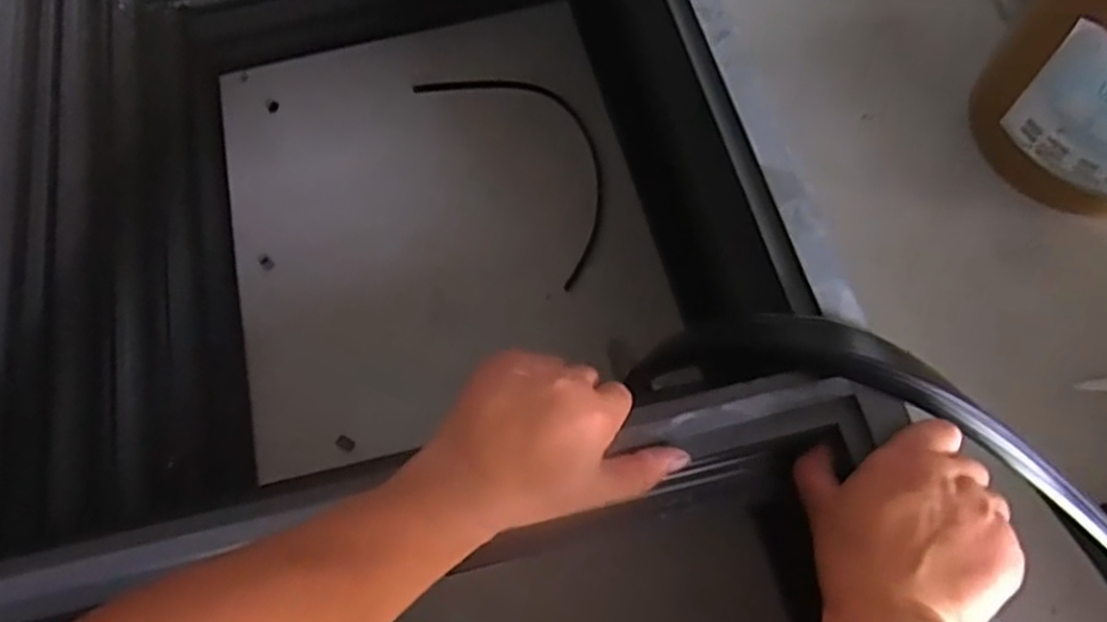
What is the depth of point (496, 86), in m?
0.954
